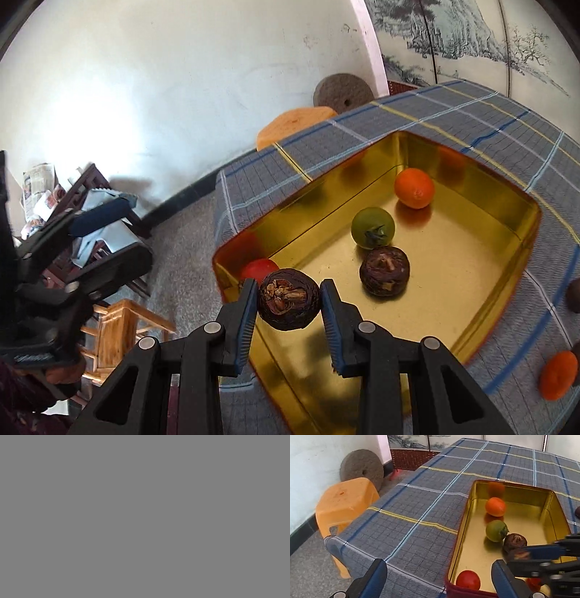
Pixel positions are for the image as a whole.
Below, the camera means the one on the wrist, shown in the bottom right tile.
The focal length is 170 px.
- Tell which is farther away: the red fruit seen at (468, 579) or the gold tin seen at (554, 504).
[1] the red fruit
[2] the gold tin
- 2
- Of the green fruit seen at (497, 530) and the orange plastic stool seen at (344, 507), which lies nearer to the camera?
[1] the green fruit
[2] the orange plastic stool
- 1
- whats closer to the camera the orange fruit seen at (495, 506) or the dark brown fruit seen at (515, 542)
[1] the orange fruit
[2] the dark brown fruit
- 2
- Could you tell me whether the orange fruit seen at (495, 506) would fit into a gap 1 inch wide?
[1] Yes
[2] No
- 2
